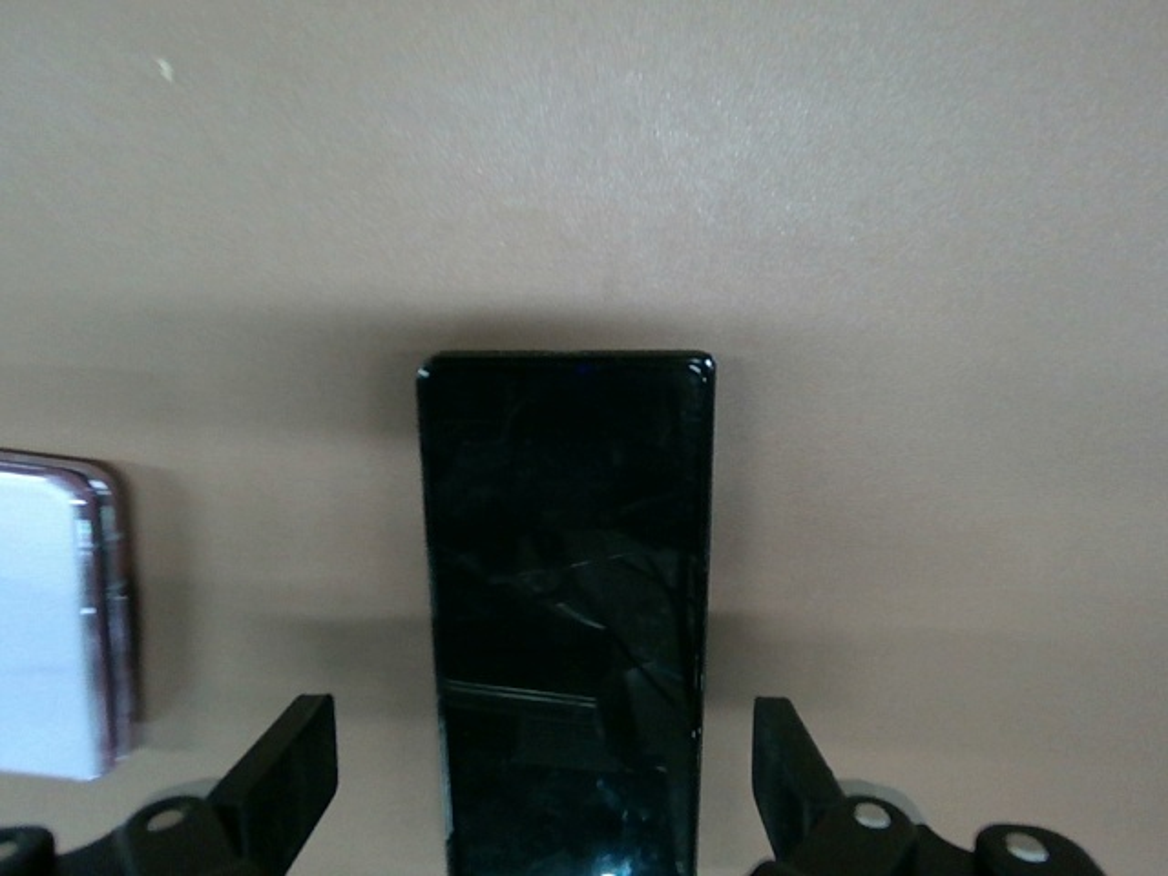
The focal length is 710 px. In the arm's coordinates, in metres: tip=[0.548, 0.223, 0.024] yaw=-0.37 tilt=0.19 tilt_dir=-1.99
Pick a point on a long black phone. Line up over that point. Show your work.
Long black phone: pixel (566, 604)
Spot straight below the gripper: (548, 681)
Gap right in the picture: about 0.005 m
Gap up in the picture: about 0.021 m
Picture right, in the arm's axes = (cos(yaw), sin(yaw)) = (cos(-0.37), sin(-0.37)) = (0.932, -0.362)
Picture up, in the arm's axes = (-sin(yaw), cos(yaw)) = (0.362, 0.932)
Move = gap right * picture right + gap up * picture up = 0.005 * (0.932, -0.362) + 0.021 * (0.362, 0.932) = (0.012, 0.018) m
Goal = tip + move = (0.548, 0.223) + (0.012, 0.018) = (0.560, 0.241) m
Distance to move = sqrt(0.012^2 + 0.018^2) = 0.022 m
Lined up before the move (within 0.02 m)? 0.022 >= 0.02, so no
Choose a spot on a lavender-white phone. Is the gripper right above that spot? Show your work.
Lavender-white phone: pixel (57, 612)
Spot straight below the gripper: (548, 681)
Gap right in the picture: about -0.123 m
Gap up in the picture: about 0.020 m
Picture right, in the arm's axes = (cos(yaw), sin(yaw)) = (cos(-0.37), sin(-0.37)) = (0.932, -0.362)
Picture up, in the arm's axes = (-sin(yaw), cos(yaw)) = (0.362, 0.932)
Move = gap right * picture right + gap up * picture up = -0.123 * (0.932, -0.362) + 0.020 * (0.362, 0.932) = (-0.107, 0.063) m
Goal = tip + move = (0.548, 0.223) + (-0.107, 0.063) = (0.441, 0.286) m
Distance to move = sqrt((-0.107)^2 + 0.063^2) = 0.124 m
Lined up (within 0.02 m)? 0.124 >= 0.02, so no
